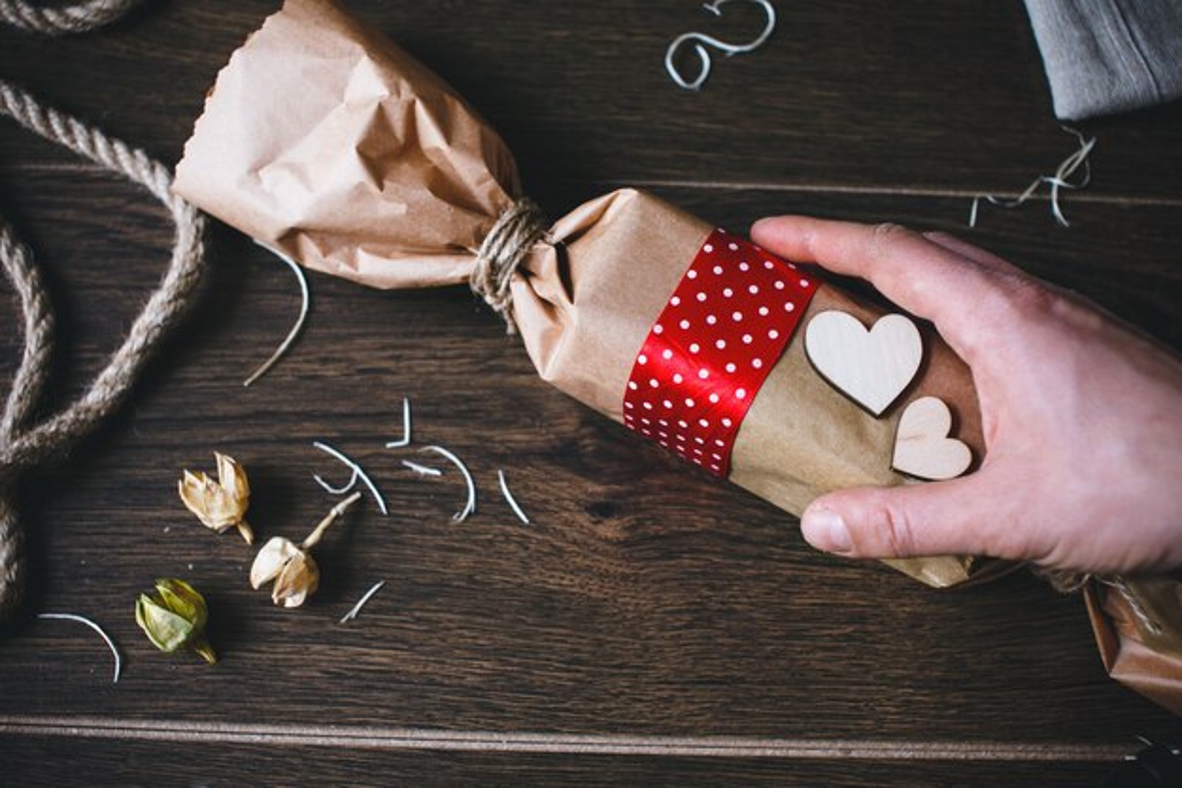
Prompt: distance from camera to the twine tied around paper near column 506, row 256, in cm? Digits only.
Response: 46.8

Prompt: Which is the closer of the two, the small wooden heart near column 865, row 356 or the spot at pixel column 1079, row 57?
Response: small wooden heart near column 865, row 356

Prompt: What is the depth value of the white string near column 297, row 324, in cm? Digits only.
Response: 51.5

Prompt: How far does the camera sit from the red polka dot ribbon near column 714, row 348, in cm? Digits only.
Response: 44.9

